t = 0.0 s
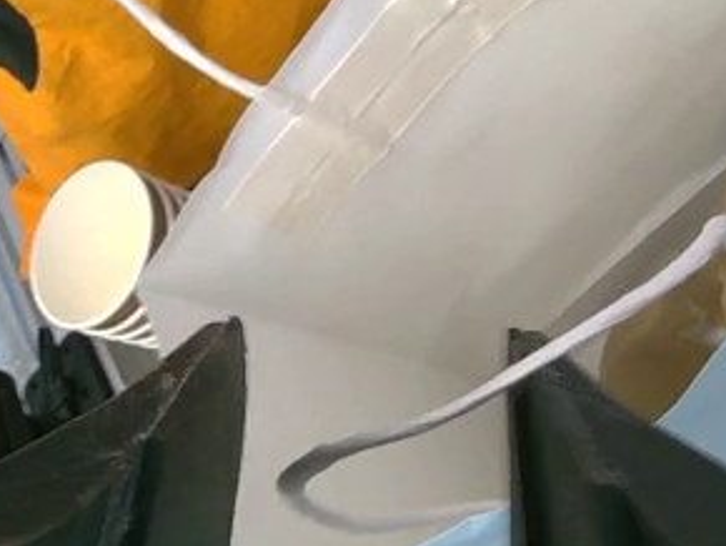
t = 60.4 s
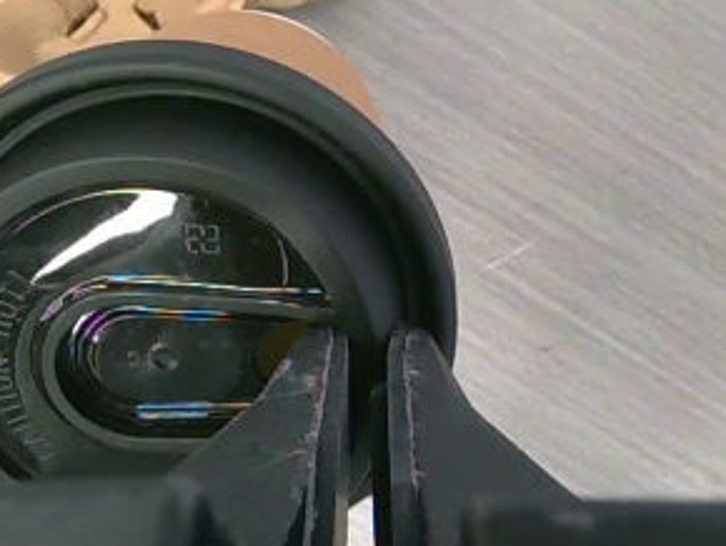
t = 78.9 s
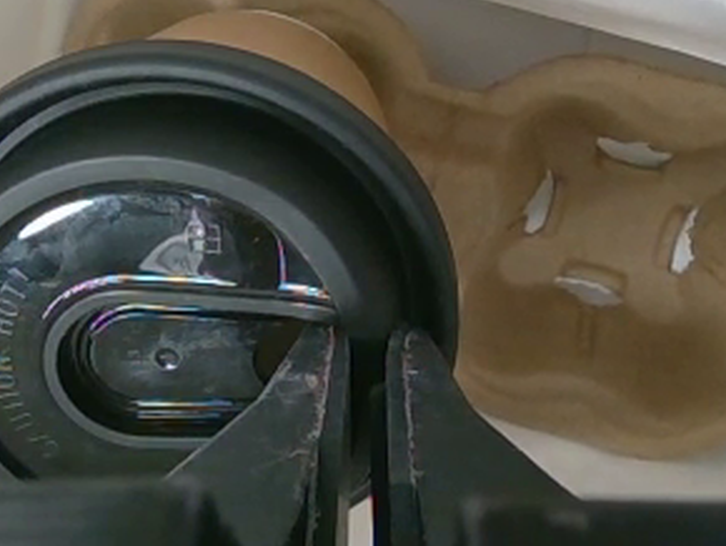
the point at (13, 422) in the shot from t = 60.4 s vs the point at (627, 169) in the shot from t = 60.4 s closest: point at (13, 422) in the shot from t = 60.4 s
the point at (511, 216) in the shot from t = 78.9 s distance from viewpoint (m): 0.30
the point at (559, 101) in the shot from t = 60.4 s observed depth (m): 0.50
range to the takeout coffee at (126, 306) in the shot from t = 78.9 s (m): 0.14
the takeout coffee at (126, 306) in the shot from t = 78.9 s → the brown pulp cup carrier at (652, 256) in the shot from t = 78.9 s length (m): 0.20
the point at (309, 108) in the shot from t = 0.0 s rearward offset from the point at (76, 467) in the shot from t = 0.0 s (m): 0.20
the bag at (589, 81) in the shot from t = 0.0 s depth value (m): 0.34
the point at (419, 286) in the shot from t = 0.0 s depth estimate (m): 0.37
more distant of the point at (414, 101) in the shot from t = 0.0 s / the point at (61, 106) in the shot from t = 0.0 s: point at (61, 106) in the shot from t = 0.0 s
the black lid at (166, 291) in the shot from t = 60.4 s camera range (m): 0.14
